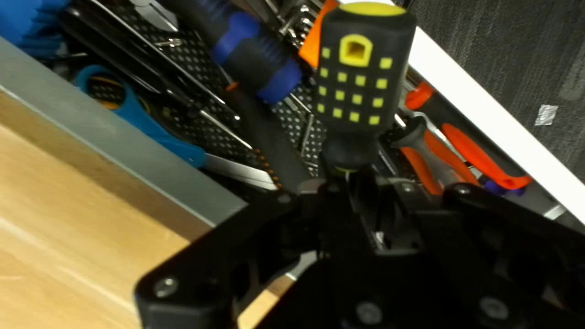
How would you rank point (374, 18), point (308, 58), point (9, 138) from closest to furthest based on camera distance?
point (374, 18)
point (9, 138)
point (308, 58)

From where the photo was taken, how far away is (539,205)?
25.9 cm

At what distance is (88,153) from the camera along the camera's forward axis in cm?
16.9

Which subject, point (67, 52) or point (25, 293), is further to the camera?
point (67, 52)

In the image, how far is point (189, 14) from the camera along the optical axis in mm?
225

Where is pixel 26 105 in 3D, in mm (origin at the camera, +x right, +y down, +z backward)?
(-133, -27, -165)

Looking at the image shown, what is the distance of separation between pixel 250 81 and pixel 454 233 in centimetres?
18.3

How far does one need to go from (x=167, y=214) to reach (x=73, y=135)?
0.061m

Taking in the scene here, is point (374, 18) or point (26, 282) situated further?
point (26, 282)

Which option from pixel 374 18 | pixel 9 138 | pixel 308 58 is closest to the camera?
pixel 374 18

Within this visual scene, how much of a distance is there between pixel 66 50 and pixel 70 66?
12mm

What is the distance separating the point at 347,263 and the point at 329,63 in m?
0.079

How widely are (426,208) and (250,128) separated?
0.546 ft

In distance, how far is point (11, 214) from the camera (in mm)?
178

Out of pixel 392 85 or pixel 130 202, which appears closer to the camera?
pixel 392 85

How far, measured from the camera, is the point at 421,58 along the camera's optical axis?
19.9 centimetres

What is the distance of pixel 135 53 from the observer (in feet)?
0.821

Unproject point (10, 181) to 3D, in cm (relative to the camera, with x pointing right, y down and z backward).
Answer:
(-14.5, 1.1, -17.0)

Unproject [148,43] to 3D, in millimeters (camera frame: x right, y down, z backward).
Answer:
(-113, -90, -255)

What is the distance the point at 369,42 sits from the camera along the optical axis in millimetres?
121

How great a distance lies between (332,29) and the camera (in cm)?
12.4

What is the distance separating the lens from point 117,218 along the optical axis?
0.556ft

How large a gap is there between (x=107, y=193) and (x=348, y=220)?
125 millimetres
